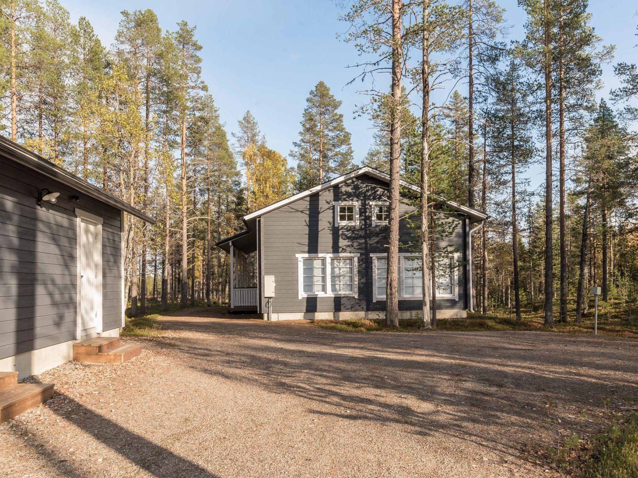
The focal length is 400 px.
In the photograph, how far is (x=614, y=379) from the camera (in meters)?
6.14

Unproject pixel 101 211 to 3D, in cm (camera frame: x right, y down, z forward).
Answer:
(-475, -61, 876)

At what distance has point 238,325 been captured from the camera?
14.1 metres

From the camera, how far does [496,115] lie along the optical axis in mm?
18469

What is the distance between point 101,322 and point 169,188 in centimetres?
1129

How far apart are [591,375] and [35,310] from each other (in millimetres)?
8628

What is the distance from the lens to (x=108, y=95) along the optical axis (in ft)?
54.5

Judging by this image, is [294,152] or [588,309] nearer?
[588,309]

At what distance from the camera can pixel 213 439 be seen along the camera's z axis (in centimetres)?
396

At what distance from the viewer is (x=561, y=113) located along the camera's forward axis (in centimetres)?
1720

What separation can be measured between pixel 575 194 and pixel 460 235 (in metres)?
7.15

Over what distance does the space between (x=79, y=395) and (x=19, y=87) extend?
17768 millimetres

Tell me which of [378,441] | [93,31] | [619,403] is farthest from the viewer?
[93,31]

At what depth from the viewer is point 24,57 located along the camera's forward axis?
17734 mm

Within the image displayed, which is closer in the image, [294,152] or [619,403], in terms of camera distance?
[619,403]

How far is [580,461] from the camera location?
3.44 meters

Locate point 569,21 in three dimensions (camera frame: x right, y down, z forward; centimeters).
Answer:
(1026, -890, 1644)

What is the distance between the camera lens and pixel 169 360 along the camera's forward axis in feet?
24.5

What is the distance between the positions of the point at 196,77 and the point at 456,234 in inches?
702

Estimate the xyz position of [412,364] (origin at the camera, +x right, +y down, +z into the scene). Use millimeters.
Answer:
(1670, 2229, 7145)

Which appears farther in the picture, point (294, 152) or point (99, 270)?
point (294, 152)

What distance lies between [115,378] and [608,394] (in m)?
7.01

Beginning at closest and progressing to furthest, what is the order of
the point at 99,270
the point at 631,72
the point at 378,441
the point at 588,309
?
the point at 378,441, the point at 99,270, the point at 631,72, the point at 588,309
